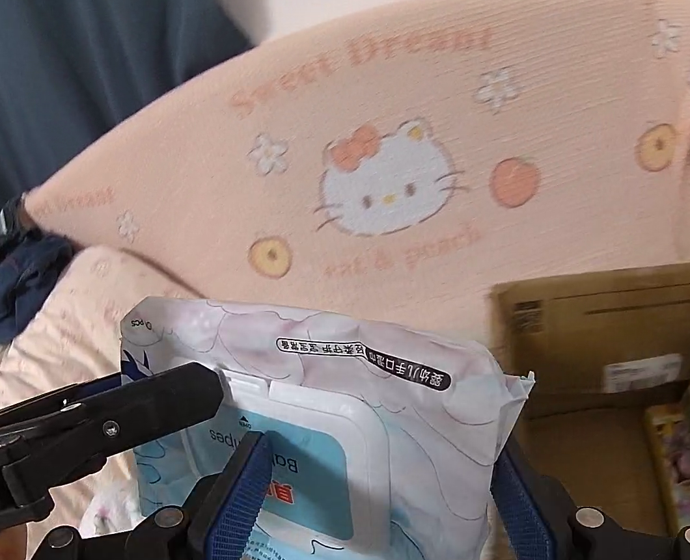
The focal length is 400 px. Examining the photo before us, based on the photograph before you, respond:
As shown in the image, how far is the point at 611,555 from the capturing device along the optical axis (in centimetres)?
5.2

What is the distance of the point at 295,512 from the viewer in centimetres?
12.7

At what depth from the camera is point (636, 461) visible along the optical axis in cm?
29.6

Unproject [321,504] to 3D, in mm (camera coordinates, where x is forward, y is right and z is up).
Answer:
(119, -9, -75)

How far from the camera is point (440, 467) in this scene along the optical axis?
0.09 meters

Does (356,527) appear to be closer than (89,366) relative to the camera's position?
Yes

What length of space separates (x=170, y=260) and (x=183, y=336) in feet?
1.78

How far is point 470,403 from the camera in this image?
0.09m

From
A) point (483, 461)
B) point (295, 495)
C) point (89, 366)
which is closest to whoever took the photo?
point (483, 461)

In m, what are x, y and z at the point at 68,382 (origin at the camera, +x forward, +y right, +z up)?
(0.432, -0.375, -0.124)

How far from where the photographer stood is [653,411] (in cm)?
31.0

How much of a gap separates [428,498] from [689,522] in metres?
0.35

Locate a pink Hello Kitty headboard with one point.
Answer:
[393, 179]

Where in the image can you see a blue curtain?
(15, 55)

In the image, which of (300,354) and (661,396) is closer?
(300,354)

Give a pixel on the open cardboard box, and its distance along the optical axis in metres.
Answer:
(588, 432), 0.339 metres

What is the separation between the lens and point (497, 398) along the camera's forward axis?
0.09 m

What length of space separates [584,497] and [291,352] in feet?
1.16

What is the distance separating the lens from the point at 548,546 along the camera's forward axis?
0.06 meters
